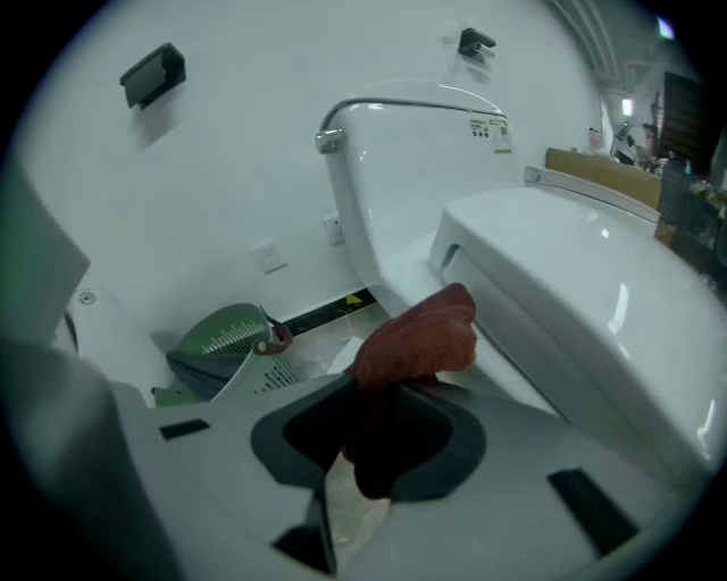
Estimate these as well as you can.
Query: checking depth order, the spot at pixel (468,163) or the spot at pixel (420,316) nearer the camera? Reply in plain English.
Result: The spot at pixel (420,316), it seems.
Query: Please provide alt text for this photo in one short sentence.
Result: A gripper holds a reddish-brown cloth in front of a white wall.
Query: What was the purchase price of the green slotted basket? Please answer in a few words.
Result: The photo cannot show this.
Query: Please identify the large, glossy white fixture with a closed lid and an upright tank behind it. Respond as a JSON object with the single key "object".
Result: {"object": "toilet"}
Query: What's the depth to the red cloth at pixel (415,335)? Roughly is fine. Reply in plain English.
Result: The camera is 4 inches from the red cloth at pixel (415,335).
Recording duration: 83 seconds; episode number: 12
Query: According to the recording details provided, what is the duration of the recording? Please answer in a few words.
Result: 83 seconds
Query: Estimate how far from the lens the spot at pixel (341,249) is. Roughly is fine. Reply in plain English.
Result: Depth: 23 inches.
